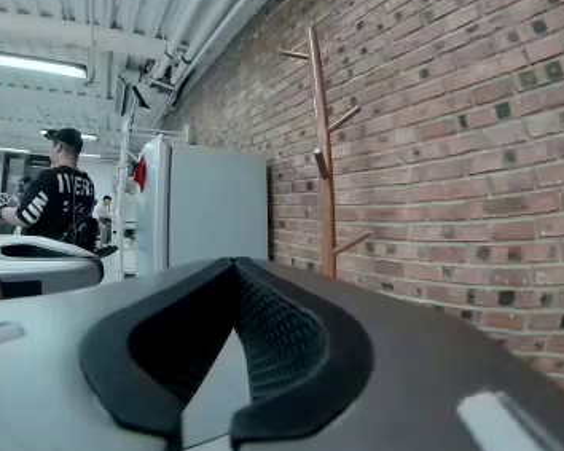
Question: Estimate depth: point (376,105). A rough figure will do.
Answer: 74 centimeters.

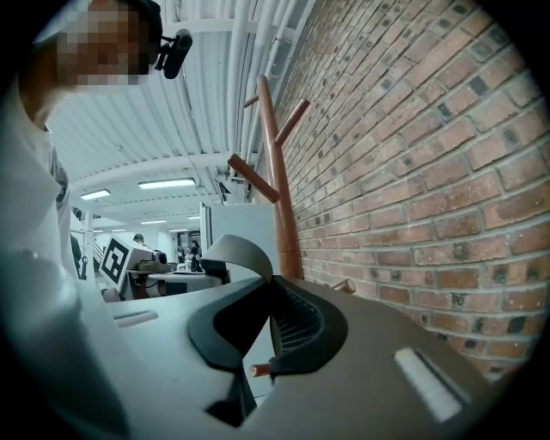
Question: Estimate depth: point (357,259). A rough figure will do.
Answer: 42 centimeters.

